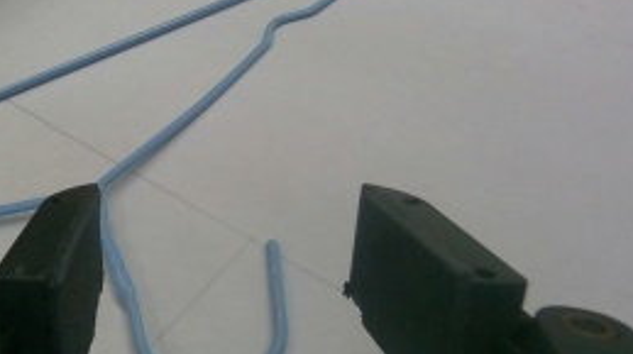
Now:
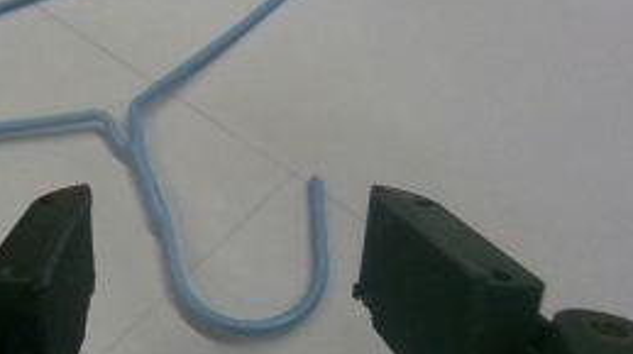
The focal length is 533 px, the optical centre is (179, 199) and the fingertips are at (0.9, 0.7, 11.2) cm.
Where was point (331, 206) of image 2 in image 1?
[288, 267]
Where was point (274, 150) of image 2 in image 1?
[232, 218]
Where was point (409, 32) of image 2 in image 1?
[351, 101]
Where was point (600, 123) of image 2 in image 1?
[531, 172]
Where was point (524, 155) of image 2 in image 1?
[464, 206]
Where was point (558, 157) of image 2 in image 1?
[496, 206]
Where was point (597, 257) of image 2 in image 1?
[542, 297]
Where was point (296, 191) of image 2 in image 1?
[255, 256]
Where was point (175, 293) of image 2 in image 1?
out of view
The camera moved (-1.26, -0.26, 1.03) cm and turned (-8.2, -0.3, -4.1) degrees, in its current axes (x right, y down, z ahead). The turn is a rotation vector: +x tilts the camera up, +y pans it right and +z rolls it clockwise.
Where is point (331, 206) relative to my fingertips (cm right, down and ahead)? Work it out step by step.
Same point in image 1: (288, 267)
Lens distortion: small
Without the rotation = (288, 267) rotated by (8.2, 0.3, 4.1) degrees = (288, 198)
Parallax in x = 288 - 331 = -43 px
Pixels from centre = 288 - 179 = 109 px
Depth = (focal length × move right - pixels from centre × move ahead) / parallax = (533 × (-1.26) - 109 × 1.03) / (-43) = (-671.58 - 112.27) / (-43) = -783.85 / (-43) = 18.2 cm
Right of the camera = (x - centre x) × depth / focal length = (331 - 179) × 18.2 / 533 = 5.2 cm
Down from the camera = (y - centre y) × depth / focal length = (206 - 199) × 18.2 / 533 = 0.2 cm
Offset = (right, down, depth) - fingertips = (5.2, 0.2, 18.2) - (0.9, 0.7, 11.2) = (4.3, -0.5, 7.0) cm
Between the fingers? no
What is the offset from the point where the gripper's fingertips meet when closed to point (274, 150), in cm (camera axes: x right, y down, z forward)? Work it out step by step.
Same point in image 1: (232, 218)
Lens distortion: small
Without the rotation = (232, 218) rotated by (8.2, 0.3, 4.1) degrees = (236, 145)
Parallax in x = 236 - 274 = -38 px
Pixels from centre = 236 - 179 = 57 px
Depth = (focal length × move right - pixels from centre × move ahead) / parallax = (533 × (-1.26) - 57 × 1.03) / (-38) = (-671.58 - 58.71) / (-38) = -730.29 / (-38) = 19.2 cm
Right of the camera = (x - centre x) × depth / focal length = (274 - 179) × 19.2 / 533 = 3.4 cm
Down from the camera = (y - centre y) × depth / focal length = (150 - 199) × 19.2 / 533 = -1.8 cm
Offset = (right, down, depth) - fingertips = (3.4, -1.8, 19.2) - (0.9, 0.7, 11.2) = (2.5, -2.5, 8.0) cm
Between the fingers? no
